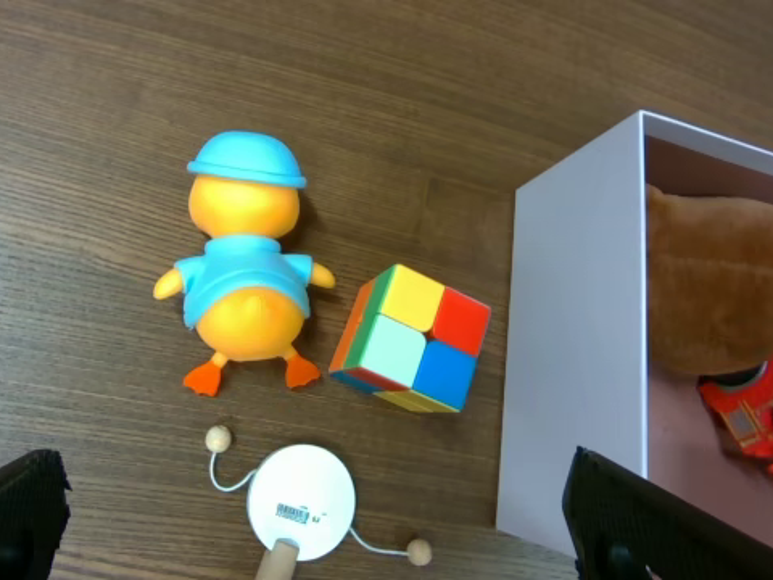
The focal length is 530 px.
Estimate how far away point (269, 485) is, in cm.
23.4
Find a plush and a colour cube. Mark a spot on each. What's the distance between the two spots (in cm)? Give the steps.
Plush: at (738, 263), depth ≈ 24.8 cm
Colour cube: at (408, 348), depth ≈ 22.1 cm
Offset in the image plane ≈ 16.8 cm
Depth offset = 24.8 − 22.1 = 2.7 cm
Distance = √(offset in the image plane² + depth offset²) = √(16.8² + 2.7²) = 17.0 cm
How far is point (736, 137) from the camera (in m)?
0.373
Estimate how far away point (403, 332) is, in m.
0.222
